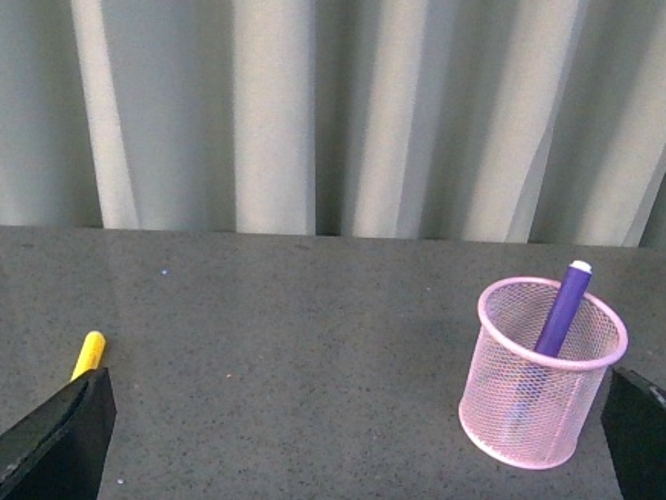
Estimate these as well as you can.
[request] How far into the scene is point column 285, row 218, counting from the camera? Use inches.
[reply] 25.9 in.
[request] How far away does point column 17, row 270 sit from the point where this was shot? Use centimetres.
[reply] 57.4 cm.
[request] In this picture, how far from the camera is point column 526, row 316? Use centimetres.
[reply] 44.1 cm.
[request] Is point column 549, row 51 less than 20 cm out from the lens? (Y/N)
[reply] N.
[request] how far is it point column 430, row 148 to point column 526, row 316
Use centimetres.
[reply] 25.9 cm.
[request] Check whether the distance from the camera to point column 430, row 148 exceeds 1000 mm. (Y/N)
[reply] N.
